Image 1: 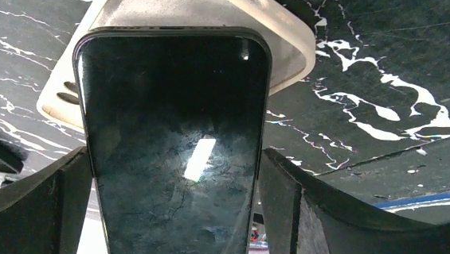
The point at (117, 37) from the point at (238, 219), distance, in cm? 9.4 cm
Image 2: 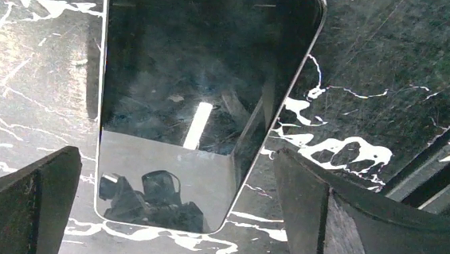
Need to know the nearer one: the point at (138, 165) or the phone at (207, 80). the phone at (207, 80)
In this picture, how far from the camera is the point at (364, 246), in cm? 7.9 cm
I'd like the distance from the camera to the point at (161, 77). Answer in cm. 12.8 cm
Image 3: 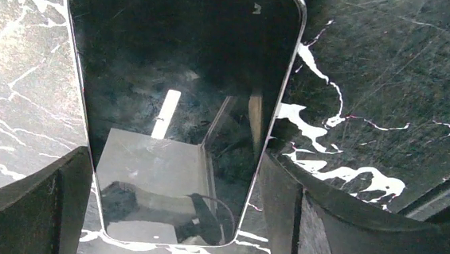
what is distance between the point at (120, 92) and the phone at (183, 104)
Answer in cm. 2.3 cm
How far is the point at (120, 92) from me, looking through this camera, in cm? 12.2 cm
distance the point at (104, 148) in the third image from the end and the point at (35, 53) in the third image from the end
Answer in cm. 7.2 cm
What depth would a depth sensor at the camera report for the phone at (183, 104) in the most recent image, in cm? 12.5 cm
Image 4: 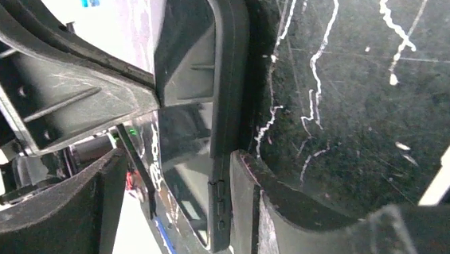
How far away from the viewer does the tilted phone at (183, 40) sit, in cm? 16.0 cm
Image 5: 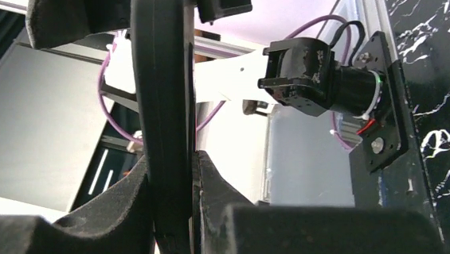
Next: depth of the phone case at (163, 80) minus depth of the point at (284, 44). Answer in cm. -34.6 cm
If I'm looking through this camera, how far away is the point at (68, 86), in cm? 303.9 cm
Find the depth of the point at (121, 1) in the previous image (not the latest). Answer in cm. 28.0 cm
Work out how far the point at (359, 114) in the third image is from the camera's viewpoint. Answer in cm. 13.6 cm
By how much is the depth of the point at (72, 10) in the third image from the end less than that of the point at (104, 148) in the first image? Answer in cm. 3.1 cm
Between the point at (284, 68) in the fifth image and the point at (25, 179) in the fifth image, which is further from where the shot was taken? the point at (25, 179) in the fifth image
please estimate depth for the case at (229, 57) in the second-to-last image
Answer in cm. 13.3 cm
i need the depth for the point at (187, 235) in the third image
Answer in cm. 18.7 cm
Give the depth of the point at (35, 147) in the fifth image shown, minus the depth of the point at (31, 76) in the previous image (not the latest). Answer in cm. 249.5 cm
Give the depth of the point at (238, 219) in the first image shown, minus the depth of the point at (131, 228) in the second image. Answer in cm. -5.7 cm
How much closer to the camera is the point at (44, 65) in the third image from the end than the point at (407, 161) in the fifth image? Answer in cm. 26.1 cm
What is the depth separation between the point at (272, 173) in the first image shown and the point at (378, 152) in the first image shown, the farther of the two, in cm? 7.2 cm
